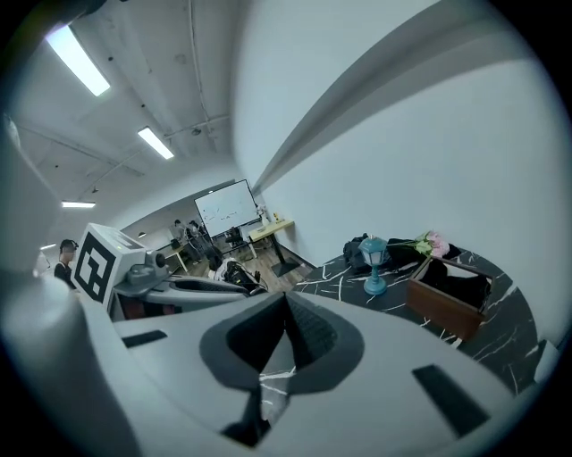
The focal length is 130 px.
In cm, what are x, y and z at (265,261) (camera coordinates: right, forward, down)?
(-39.1, 260.2, 68.7)

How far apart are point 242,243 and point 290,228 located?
1.858 meters

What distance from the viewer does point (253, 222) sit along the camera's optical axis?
2856mm

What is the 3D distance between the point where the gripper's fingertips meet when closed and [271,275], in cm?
208.8

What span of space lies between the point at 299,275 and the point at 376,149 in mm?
1671

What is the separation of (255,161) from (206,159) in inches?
97.89

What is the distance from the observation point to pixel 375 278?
0.362 metres

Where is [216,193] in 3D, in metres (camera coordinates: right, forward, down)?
(-1.461, 2.634, -0.707)

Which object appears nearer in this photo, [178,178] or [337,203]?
[337,203]

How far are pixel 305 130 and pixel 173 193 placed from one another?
3.865 m

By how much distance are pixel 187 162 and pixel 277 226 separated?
336.6 cm

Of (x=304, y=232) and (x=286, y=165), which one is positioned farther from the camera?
(x=304, y=232)

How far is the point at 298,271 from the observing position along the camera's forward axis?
1.886 meters

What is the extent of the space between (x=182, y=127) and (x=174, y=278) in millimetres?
3152

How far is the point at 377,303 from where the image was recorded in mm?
319

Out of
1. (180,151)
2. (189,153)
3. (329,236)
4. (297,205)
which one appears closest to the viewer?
(329,236)

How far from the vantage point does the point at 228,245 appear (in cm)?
373.6

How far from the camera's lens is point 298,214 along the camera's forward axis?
1.574 metres

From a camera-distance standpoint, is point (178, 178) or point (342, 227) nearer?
point (342, 227)

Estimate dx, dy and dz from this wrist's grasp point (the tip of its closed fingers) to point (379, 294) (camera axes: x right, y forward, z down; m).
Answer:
(0.298, 0.237, 0.158)

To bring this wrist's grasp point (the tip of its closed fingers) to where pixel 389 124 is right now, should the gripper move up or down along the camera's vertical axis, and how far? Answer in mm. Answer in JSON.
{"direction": "up", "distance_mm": 483}

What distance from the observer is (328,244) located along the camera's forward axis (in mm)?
1232

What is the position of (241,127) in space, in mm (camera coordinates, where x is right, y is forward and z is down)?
(-666, 1722, -1512)

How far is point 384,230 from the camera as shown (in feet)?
2.097

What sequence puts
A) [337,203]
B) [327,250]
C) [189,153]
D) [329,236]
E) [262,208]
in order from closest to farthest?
[337,203]
[329,236]
[327,250]
[262,208]
[189,153]

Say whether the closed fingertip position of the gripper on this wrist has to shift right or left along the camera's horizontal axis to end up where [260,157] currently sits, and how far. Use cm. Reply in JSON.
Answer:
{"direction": "left", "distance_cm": 30.2}

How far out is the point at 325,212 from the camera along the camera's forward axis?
3.595ft
